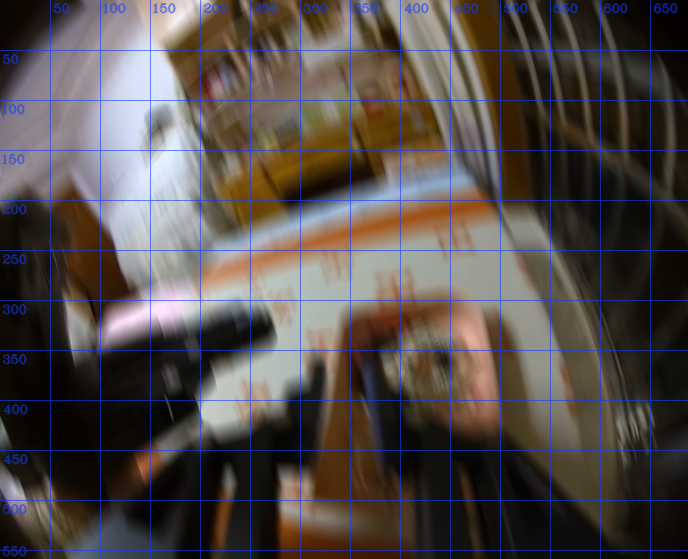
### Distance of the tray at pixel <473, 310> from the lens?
~20.4 cm

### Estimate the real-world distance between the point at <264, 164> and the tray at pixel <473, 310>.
~123.0 cm

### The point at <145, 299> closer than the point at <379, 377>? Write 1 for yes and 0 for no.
0

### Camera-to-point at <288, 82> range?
~117.4 cm

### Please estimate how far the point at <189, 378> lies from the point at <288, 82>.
~173.8 cm

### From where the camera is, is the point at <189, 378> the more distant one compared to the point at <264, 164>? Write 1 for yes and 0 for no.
0

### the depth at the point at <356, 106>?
~126.2 cm

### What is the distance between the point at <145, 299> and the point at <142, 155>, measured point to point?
~113.2 cm

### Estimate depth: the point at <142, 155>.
~130.0 cm

